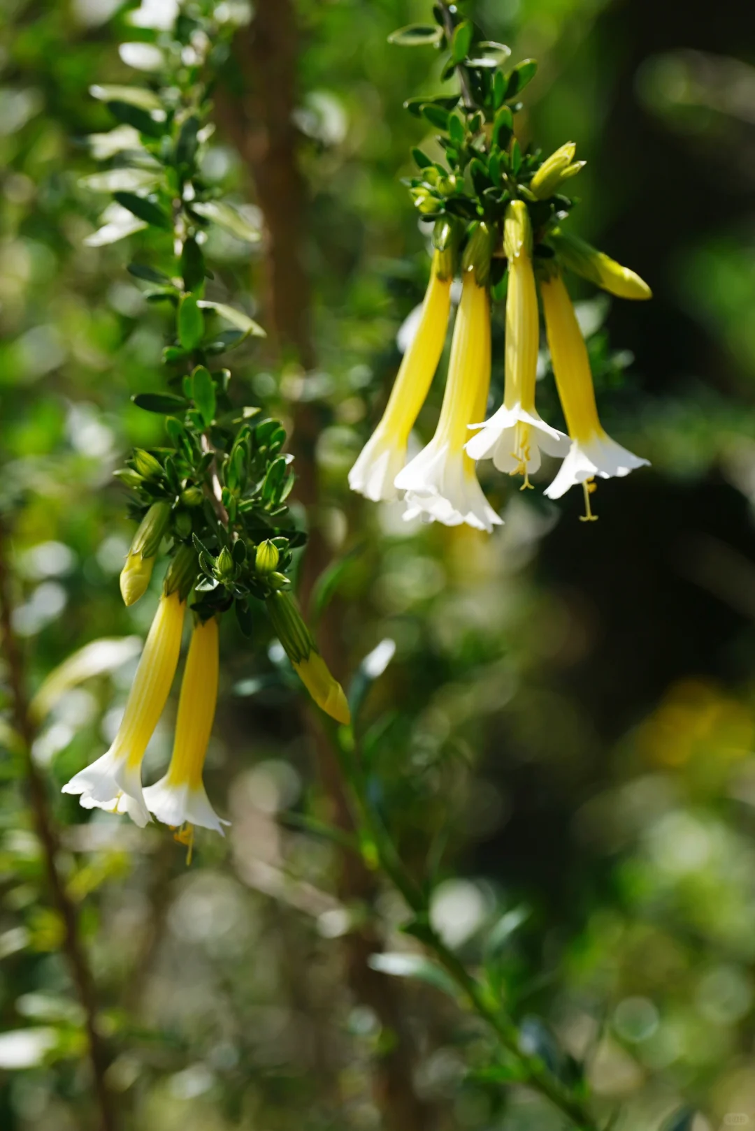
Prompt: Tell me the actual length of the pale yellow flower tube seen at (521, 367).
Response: 6.1 centimetres

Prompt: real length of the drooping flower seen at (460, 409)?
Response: 6.6 centimetres

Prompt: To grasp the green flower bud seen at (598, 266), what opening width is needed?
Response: 0.6 centimetres

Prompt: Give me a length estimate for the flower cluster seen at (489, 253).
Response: 10.5 centimetres

